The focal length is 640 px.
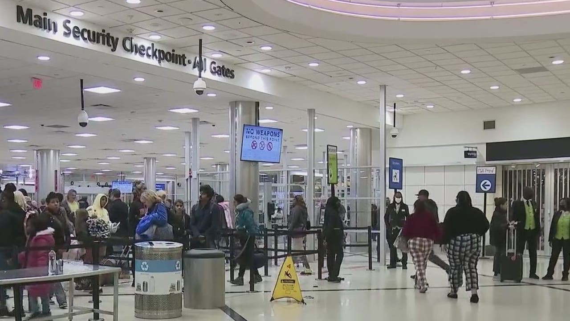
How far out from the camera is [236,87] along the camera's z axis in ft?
41.9

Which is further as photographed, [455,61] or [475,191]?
[475,191]

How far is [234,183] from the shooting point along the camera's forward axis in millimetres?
13906

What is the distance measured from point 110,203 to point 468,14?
6.93 m

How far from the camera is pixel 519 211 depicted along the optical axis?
11578 millimetres

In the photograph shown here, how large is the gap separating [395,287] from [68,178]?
38176mm

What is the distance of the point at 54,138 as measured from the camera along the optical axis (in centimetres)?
2209

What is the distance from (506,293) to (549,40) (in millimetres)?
4128

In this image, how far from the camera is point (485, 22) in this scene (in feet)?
33.6

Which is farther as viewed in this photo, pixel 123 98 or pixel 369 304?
pixel 123 98

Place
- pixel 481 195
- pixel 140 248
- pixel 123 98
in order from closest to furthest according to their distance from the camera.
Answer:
pixel 140 248 → pixel 123 98 → pixel 481 195

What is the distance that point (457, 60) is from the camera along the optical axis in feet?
39.1

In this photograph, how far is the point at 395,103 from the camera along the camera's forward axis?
17.0 metres

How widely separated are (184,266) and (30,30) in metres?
3.80

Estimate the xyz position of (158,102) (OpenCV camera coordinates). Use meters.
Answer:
(-2.92, -1.34, 14.85)

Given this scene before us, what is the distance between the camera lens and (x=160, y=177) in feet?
161

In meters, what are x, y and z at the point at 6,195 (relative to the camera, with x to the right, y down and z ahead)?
(-3.31, 0.42, 7.63)

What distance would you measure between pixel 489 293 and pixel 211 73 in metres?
6.20

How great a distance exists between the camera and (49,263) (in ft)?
21.4

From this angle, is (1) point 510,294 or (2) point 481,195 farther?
(2) point 481,195

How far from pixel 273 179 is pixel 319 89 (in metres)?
11.1

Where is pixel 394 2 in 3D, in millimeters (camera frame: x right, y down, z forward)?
(1776, -2546, 10398)

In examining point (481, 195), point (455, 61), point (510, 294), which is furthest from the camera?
point (481, 195)
